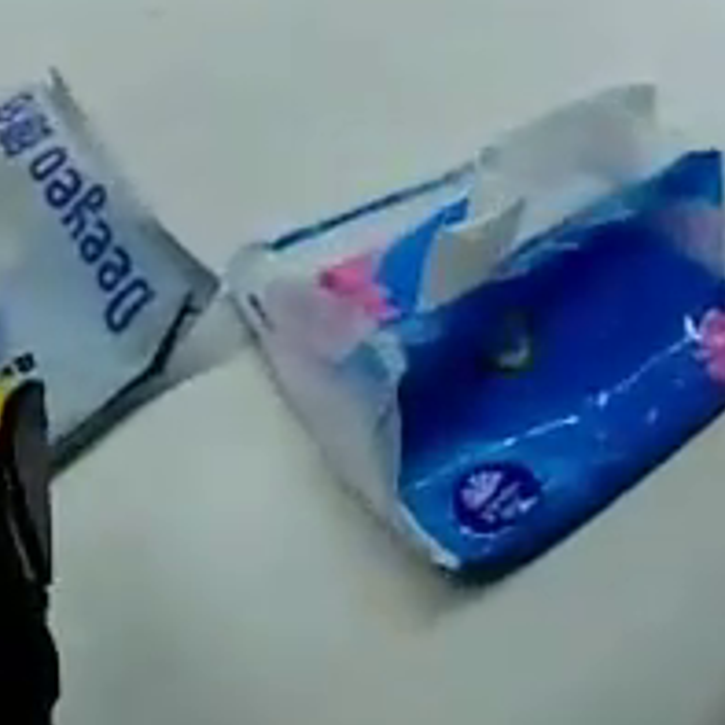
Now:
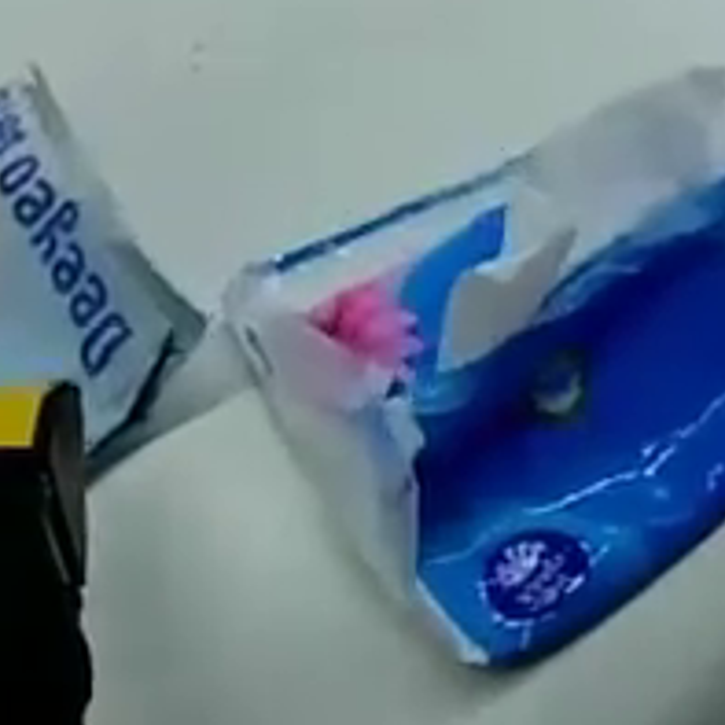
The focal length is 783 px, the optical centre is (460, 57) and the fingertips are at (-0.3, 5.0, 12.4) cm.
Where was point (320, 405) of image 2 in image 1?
[312, 357]
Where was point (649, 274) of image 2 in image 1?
[587, 251]
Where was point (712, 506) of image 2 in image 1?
[646, 450]
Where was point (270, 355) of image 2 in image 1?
[270, 315]
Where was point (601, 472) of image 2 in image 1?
[548, 416]
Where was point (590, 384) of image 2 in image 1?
[537, 344]
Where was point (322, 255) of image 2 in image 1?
[311, 238]
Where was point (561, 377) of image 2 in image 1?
[512, 338]
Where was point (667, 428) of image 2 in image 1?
[604, 383]
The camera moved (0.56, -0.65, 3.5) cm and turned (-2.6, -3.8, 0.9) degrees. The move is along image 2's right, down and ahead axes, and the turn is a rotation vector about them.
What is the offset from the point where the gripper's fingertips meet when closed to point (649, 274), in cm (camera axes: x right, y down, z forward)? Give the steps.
Match in image 1: (587, 251)
Lens distortion: small
Without the rotation = (587, 251) rotated by (2.6, 3.8, -0.9) degrees = (642, 214)
Disparity in y = 214 - 274 = -60 px
Pixels from centre = 214 - 57 = 157 px
Depth = (focal length · move down - pixels from centre · move ahead) / disparity = (783 · (-0.65) - 157 · 3.5) / (-60) = (-508.95 - 549.5) / (-60) = -1058.45 / (-60) = 17.6 cm
Right of the camera ≈ 4.5 cm
Down from the camera ≈ 5.2 cm
Offset = (right, down, depth) - fingertips = (4.5, 5.2, 17.6) - (-0.3, 5.0, 12.4) = (4.8, 0.2, 5.2) cm
Would closing now pinch that exact spot? no
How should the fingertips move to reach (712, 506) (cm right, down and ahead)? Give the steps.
Match in image 1: (646, 450)
Lens distortion: too large to triangulate
Depth by eye ≈ 14.4 cm
Right of the camera ≈ 5.5 cm
Down from the camera ≈ 9.8 cm
Offset = (right, down, depth) - fingertips = (5.5, 9.8, 14.4) - (-0.3, 5.0, 12.4) = (5.8, 4.8, 2.0) cm
Would closing now pinch that exact spot? no
